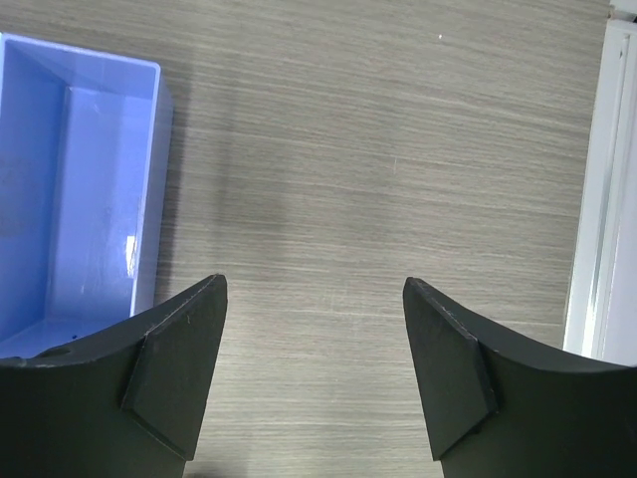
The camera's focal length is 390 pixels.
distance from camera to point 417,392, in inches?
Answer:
12.8 in
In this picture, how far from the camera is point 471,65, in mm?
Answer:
316 mm
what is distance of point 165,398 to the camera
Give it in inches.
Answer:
3.7 in
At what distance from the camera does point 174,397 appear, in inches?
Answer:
3.9 in
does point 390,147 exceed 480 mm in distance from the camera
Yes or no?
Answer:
no
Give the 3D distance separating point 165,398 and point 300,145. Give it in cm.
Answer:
22.9 cm
